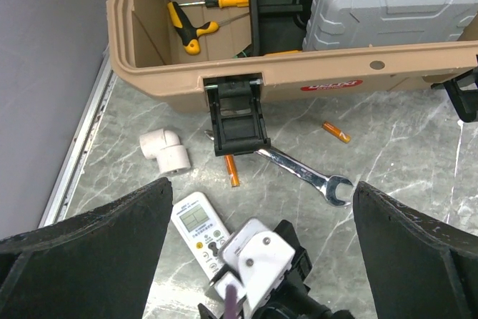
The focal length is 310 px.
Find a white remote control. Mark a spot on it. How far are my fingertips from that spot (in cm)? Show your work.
Where the fingertips would meet: at (262, 185), depth ≈ 14.9 cm
White remote control: at (194, 218), depth ≈ 38.1 cm
Ahead = object depth − fingertip depth = 38.1 − 14.9 = 23.2 cm
Right of the fingertips ≈ -9.3 cm
Down from the fingertips ≈ 6.8 cm
Total distance = √(ahead² + right² + down²) = √(23.2² + (-9.3)² + 6.8²) = 25.9 cm
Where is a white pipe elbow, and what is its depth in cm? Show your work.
Location: (163, 149)
Edges: (157, 130), (171, 172)
Size in the image = √((171 − 157)² + (172 − 130)²) = 44 px
True size ≈ 5.4 cm
Distance = focal length × true size / size in the image = 310 × 5.4 / 44 = 38.0 cm
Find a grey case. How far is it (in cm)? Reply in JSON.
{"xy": [375, 11], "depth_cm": 31.6}
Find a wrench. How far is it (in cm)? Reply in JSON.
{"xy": [325, 183], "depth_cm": 42.3}
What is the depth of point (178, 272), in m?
0.39
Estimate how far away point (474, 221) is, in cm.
45.3
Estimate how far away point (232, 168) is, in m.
0.41
